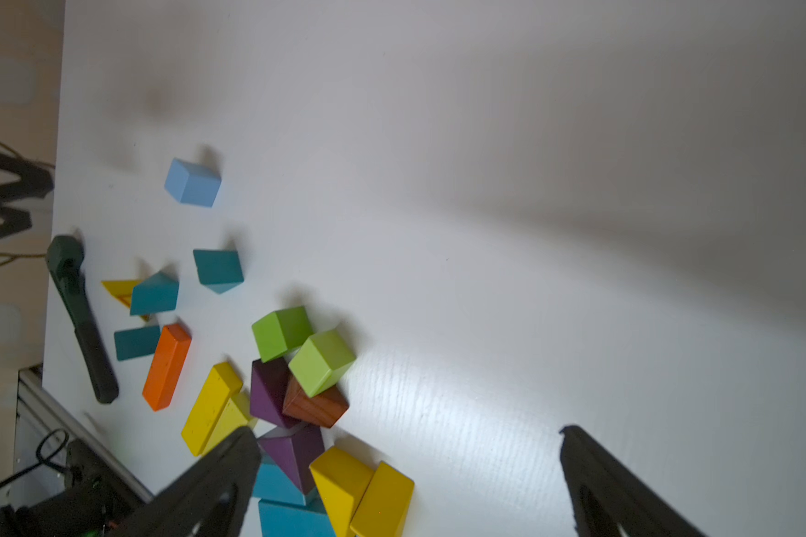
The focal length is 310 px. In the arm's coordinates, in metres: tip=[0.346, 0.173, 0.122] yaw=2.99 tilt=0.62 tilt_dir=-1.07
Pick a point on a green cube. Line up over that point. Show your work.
Green cube: pixel (324, 359)
Going straight down, the gripper lands at: (471, 358)
Error right in the image ≈ -0.096 m
Error up in the image ≈ -0.005 m
Image right, in the arm's axes = (cos(yaw), sin(yaw)) = (cos(2.99), sin(2.99)) = (-0.989, 0.151)
Image up, in the arm's axes = (-sin(yaw), cos(yaw)) = (-0.151, -0.989)
Move = error right × image right + error up × image up = -0.096 × (-0.989, 0.151) + (-0.005) × (-0.151, -0.989) = (0.096, -0.010) m
Target = tip + move = (0.346, 0.173) + (0.096, -0.010) = (0.442, 0.163) m
Length of the move = √(0.096² + (-0.010)²) = 0.097 m
Lined up before the move (within 0.02 m)? 0.097 ≥ 0.02, so no
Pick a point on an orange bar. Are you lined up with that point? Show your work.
Orange bar: pixel (174, 343)
Going straight down, the gripper lands at: (471, 358)
Error right in the image ≈ -0.296 m
Error up in the image ≈ -0.015 m (as if seen from straight overhead; perspective puts the point's pixel above the landing spot)
Image right, in the arm's axes = (cos(yaw), sin(yaw)) = (cos(2.99), sin(2.99)) = (-0.989, 0.151)
Image up, in the arm's axes = (-sin(yaw), cos(yaw)) = (-0.151, -0.989)
Move = error right × image right + error up × image up = -0.296 × (-0.989, 0.151) + (-0.015) × (-0.151, -0.989) = (0.295, -0.030) m
Target = tip + move = (0.346, 0.173) + (0.295, -0.030) = (0.641, 0.143) m
Length of the move = √(0.295² + (-0.030)²) = 0.297 m
Lined up (within 0.02 m)? 0.297 ≥ 0.02, so no
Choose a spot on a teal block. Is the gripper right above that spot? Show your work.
Teal block: pixel (155, 294)
Going straight down, the gripper lands at: (471, 358)
Error right in the image ≈ -0.313 m
Error up in the image ≈ 0.032 m
Image right, in the arm's axes = (cos(yaw), sin(yaw)) = (cos(2.99), sin(2.99)) = (-0.989, 0.151)
Image up, in the arm's axes = (-sin(yaw), cos(yaw)) = (-0.151, -0.989)
Move = error right × image right + error up × image up = -0.313 × (-0.989, 0.151) + 0.032 × (-0.151, -0.989) = (0.305, -0.079) m
Target = tip + move = (0.346, 0.173) + (0.305, -0.079) = (0.651, 0.094) m
Length of the move = √(0.305² + (-0.079)²) = 0.315 m
Lined up (within 0.02 m)? 0.315 ≥ 0.02, so no
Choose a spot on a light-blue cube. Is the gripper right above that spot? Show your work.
Light-blue cube: pixel (192, 185)
Going straight down, the gripper lands at: (471, 358)
Error right in the image ≈ -0.245 m
Error up in the image ≈ 0.125 m
Image right, in the arm's axes = (cos(yaw), sin(yaw)) = (cos(2.99), sin(2.99)) = (-0.989, 0.151)
Image up, in the arm's axes = (-sin(yaw), cos(yaw)) = (-0.151, -0.989)
Move = error right × image right + error up × image up = -0.245 × (-0.989, 0.151) + 0.125 × (-0.151, -0.989) = (0.223, -0.161) m
Target = tip + move = (0.346, 0.173) + (0.223, -0.161) = (0.569, 0.012) m
Length of the move = √(0.223² + (-0.161)²) = 0.275 m
Lined up (within 0.02 m)? 0.275 ≥ 0.02, so no
